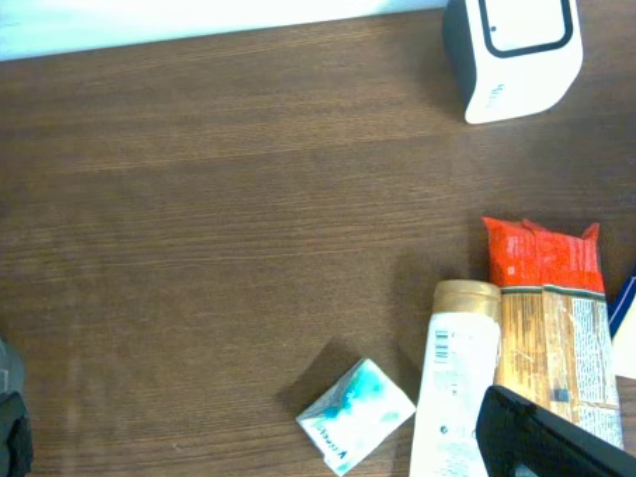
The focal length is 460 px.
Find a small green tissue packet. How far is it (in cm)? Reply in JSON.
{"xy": [362, 407], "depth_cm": 33.6}
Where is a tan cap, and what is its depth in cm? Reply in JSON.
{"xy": [459, 295], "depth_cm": 34.7}
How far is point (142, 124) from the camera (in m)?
0.459
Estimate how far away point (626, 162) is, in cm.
41.5
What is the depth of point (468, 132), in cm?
43.4
